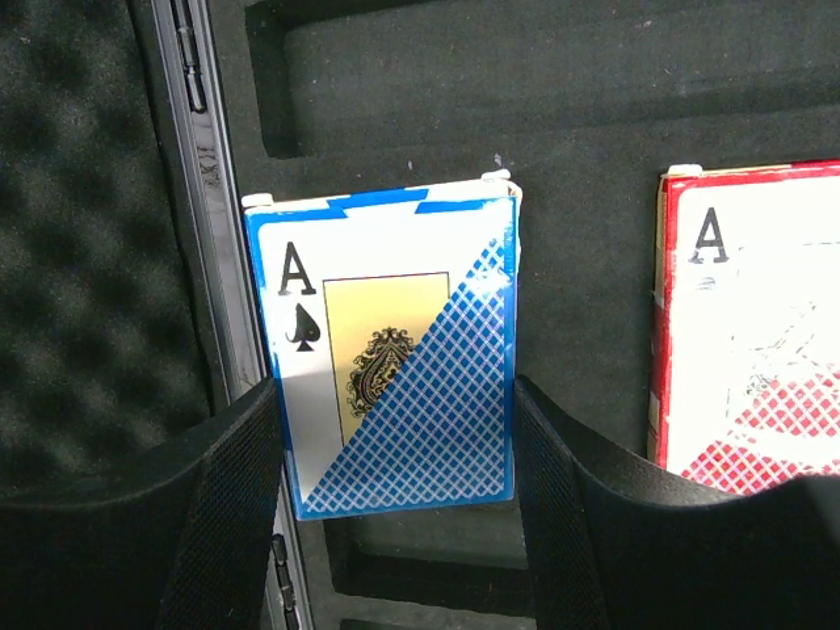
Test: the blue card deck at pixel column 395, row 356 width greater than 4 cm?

yes

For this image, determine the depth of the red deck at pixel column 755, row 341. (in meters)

0.127 m

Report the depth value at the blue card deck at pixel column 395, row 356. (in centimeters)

12.9 cm

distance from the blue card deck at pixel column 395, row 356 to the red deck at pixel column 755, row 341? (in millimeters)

90 mm

